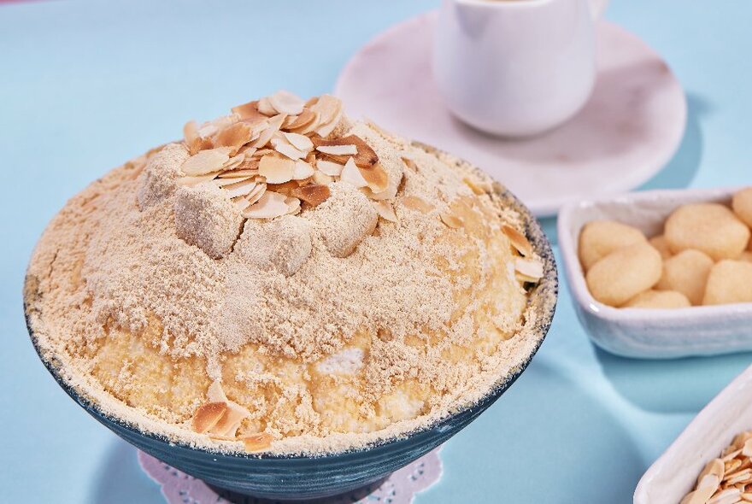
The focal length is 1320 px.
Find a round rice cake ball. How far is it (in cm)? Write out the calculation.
Pixel: (625, 273)
Endpoints: (590, 292), (660, 254)
Apparent size = sqrt((660 - 590)^2 + (292 - 254)^2) = 80 px
Actual size: about 2.9 cm
Distance from the camera = focal length * actual size / apparent size = 1320 * 2.9 / 80 = 47.9 cm
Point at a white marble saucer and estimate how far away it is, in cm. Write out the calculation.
Pixel: (543, 161)
Endpoints: (335, 89), (678, 140)
Apparent size = sqrt((678 - 335)^2 + (140 - 89)^2) = 347 px
Actual size: about 16.3 cm
Distance from the camera = focal length * actual size / apparent size = 1320 * 16.3 / 347 = 62.0 cm
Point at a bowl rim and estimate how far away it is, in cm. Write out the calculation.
Pixel: (484, 401)
Endpoints: (91, 414), (557, 286)
Apparent size = sqrt((557 - 91)^2 + (414 - 286)^2) = 483 px
Actual size: about 14.7 cm
Distance from the camera = focal length * actual size / apparent size = 1320 * 14.7 / 483 = 40.2 cm
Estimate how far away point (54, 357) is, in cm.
38.1
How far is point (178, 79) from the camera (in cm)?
70.4
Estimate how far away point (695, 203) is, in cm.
53.0
